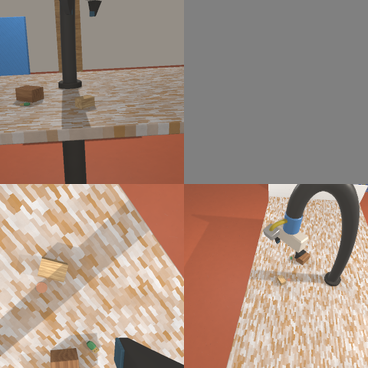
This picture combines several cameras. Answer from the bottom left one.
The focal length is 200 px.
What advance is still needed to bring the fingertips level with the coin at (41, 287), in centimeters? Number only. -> 26
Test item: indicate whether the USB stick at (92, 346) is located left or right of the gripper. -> right
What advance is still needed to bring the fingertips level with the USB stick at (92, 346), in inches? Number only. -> 10
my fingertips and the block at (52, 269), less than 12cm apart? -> No
